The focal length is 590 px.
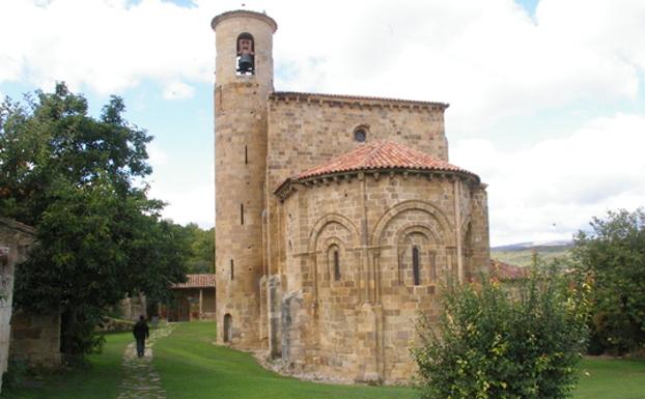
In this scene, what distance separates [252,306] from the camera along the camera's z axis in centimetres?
2564

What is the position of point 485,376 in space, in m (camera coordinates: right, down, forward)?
(2.25, 2.44, 8.10)

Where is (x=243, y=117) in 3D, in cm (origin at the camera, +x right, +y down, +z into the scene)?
(-353, -364, 2619)

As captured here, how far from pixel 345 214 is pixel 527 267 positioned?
29.8ft

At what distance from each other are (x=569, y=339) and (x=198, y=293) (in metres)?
39.3

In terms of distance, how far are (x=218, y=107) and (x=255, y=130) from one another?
2201mm

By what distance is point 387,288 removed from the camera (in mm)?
17344

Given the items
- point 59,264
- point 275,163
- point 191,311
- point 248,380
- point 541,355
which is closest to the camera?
point 541,355

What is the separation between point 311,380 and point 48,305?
7744 mm

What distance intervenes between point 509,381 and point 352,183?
10.4 metres

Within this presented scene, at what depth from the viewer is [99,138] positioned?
17750 millimetres

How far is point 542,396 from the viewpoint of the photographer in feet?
27.1

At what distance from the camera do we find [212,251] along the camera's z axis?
6184 cm

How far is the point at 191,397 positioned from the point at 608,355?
20052 mm

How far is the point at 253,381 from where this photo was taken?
15.2 m

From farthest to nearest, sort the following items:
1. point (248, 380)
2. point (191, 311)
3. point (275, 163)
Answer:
1. point (191, 311)
2. point (275, 163)
3. point (248, 380)

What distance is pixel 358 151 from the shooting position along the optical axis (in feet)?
66.4

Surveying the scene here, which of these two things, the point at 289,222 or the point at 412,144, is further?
the point at 412,144

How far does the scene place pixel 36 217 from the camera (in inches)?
543

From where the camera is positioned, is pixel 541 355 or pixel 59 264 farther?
pixel 59 264

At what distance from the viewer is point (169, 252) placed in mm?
16406

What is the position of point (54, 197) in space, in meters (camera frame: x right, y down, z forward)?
(-6.29, -0.05, 13.80)

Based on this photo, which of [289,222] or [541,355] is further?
[289,222]
